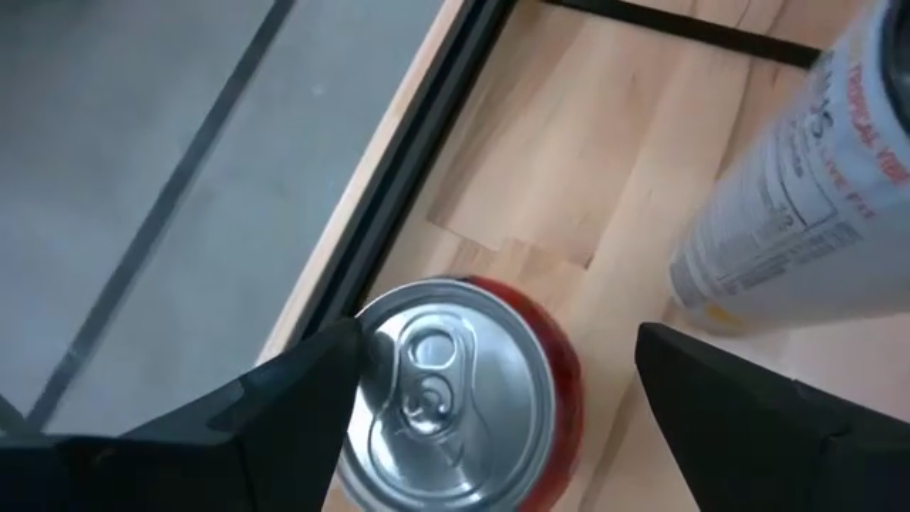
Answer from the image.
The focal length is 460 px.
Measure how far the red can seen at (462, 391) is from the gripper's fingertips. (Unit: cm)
Close to 1.8 centimeters.

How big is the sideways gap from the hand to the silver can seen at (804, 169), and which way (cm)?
5.5 centimeters right to line up with the silver can seen at (804, 169).

